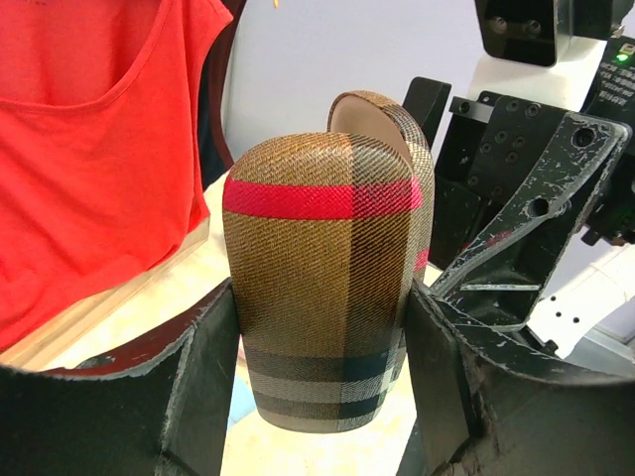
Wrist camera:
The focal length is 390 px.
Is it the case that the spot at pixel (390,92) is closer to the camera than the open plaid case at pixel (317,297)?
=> no
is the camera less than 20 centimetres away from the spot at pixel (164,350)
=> yes
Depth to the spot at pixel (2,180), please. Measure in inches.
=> Roughly 16.5 inches.
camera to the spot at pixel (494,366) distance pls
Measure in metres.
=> Maybe 0.068 metres.
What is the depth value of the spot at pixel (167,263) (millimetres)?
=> Close to 616 millimetres.
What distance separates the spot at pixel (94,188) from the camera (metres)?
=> It's 0.466 metres away.
